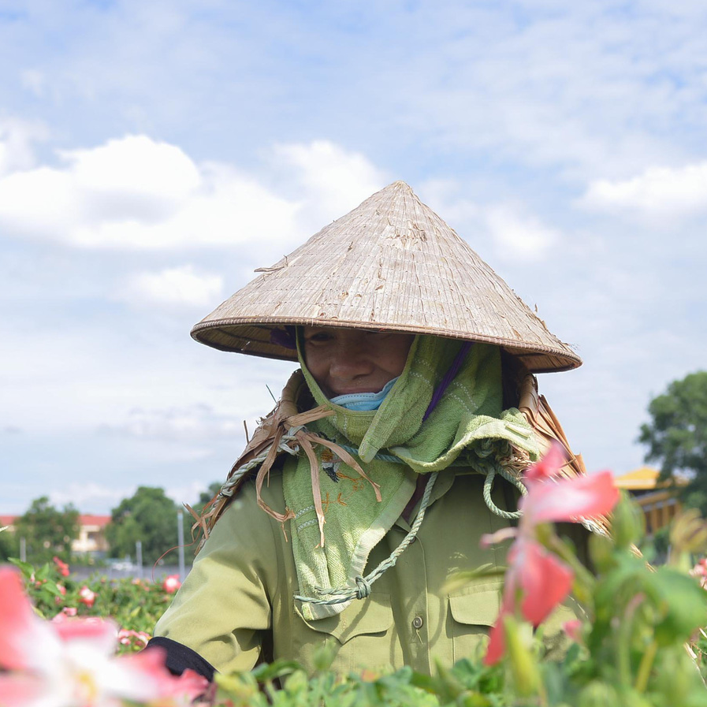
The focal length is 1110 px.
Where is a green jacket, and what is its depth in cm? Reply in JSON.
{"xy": [373, 624], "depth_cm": 120.0}
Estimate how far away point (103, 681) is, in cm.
51.7
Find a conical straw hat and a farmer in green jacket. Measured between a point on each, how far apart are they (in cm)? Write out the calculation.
Conical straw hat: pixel (383, 288), depth ≈ 119.7 cm
Farmer in green jacket: pixel (370, 452), depth ≈ 121.5 cm
Difference across the image ≈ 17.7 cm
Depth difference = 121.5 - 119.7 = 1.8 cm
Total distance = √(difference across the image² + depth difference²) = √(17.7² + 1.8²) = 17.8 cm
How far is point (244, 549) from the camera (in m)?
1.194
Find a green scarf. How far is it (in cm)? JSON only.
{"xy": [396, 465], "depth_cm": 125.1}
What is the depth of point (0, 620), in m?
0.528
